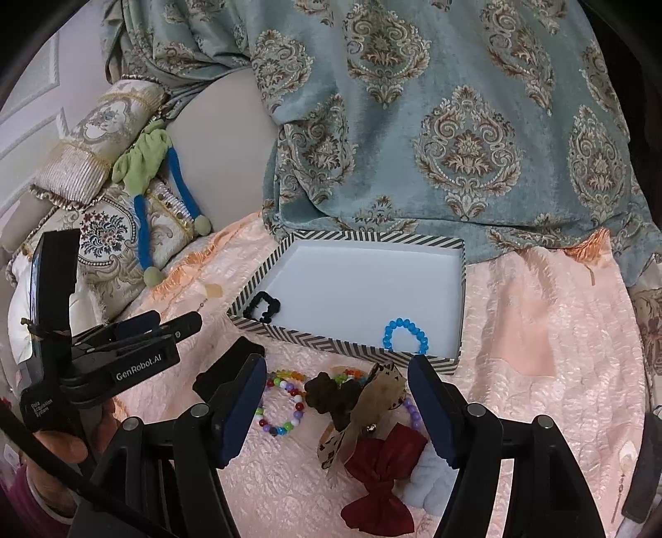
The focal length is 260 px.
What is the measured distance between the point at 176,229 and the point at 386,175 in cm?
69.4

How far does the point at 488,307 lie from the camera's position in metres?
0.310

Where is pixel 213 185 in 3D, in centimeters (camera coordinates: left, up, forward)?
(39.2, 35.5, 71.6)

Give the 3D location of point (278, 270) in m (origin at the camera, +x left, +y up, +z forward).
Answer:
(0.103, 0.043, 0.470)

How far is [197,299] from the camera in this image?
1.587 ft

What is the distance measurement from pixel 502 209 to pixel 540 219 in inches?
3.27

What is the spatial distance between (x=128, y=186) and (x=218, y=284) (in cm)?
58.4

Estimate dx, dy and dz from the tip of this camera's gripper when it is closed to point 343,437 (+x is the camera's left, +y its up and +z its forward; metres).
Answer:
(-0.008, -0.094, 0.076)

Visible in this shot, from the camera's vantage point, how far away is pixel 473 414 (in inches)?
2.71

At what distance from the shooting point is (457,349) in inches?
10.24

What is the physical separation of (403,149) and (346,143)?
113mm

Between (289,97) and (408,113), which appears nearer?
(408,113)

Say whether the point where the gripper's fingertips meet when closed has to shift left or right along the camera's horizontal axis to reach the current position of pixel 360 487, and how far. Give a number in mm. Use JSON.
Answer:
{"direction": "right", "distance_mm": 25}

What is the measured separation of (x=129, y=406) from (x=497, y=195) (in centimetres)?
74.9

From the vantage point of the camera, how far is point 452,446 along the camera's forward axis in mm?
62

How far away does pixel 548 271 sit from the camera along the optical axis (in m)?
0.290

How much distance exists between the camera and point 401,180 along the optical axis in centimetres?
45.1

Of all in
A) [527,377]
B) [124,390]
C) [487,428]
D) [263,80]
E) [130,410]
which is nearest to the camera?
[487,428]

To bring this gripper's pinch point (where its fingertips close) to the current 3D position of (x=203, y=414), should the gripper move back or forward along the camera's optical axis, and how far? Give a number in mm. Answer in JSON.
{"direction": "back", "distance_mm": 60}

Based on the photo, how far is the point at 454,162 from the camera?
38.7cm

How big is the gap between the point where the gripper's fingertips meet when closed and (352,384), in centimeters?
12.0

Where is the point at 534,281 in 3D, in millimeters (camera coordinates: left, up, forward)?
(-320, 19, 314)

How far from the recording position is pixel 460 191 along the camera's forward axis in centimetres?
40.5

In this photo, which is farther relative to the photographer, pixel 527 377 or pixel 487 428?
pixel 527 377

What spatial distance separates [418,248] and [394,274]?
2.73 inches

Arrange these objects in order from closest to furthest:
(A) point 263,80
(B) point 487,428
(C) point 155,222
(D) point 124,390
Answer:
(B) point 487,428, (D) point 124,390, (A) point 263,80, (C) point 155,222

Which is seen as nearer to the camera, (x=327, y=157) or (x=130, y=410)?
(x=130, y=410)
